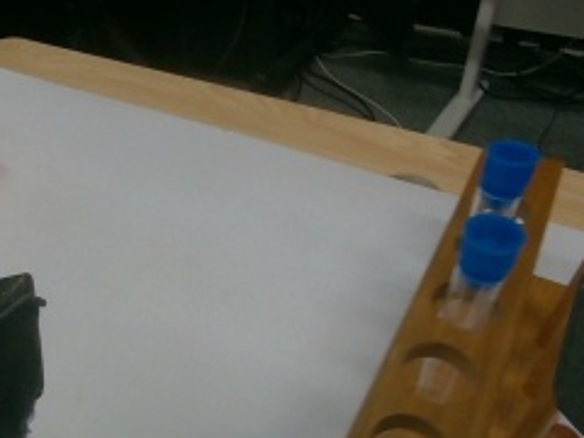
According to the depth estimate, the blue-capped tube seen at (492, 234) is 14.8 centimeters from the camera.
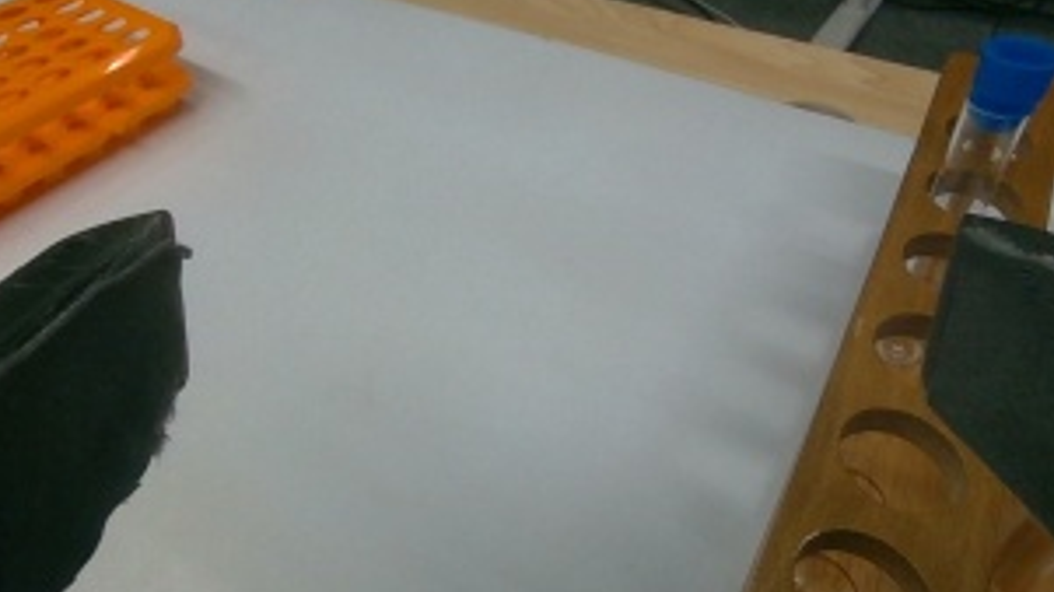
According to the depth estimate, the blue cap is 17.5 centimeters from the camera.
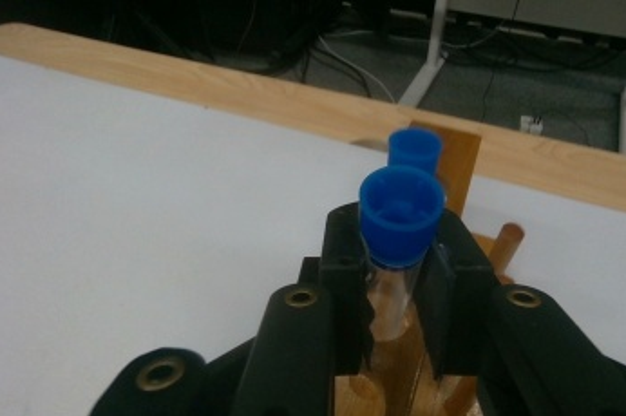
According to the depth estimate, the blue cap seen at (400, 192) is 8.4 centimeters from the camera.
